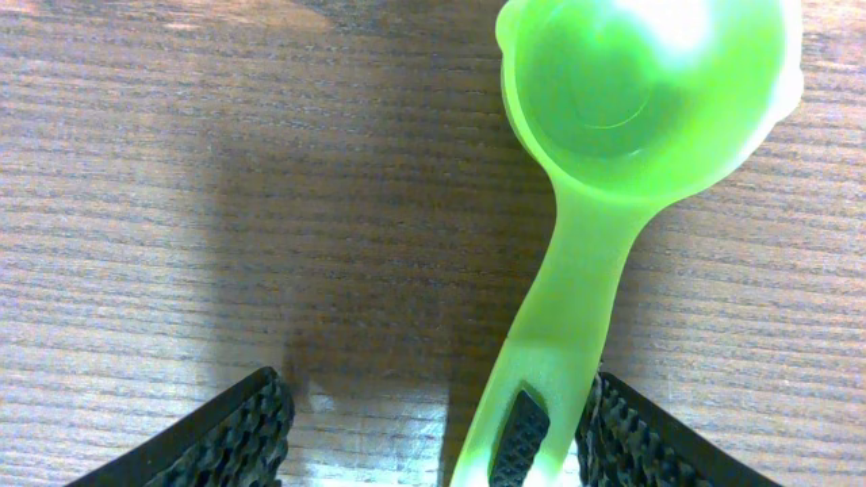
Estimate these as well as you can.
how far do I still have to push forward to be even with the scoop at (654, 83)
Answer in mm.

The scoop at (654, 83) is 23 millimeters ahead.

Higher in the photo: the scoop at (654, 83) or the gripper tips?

The scoop at (654, 83) is higher in the photo.

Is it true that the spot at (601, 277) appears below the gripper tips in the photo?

No.

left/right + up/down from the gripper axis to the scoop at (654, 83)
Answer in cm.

Go 4.5 centimeters to the right and 6.3 centimeters up.

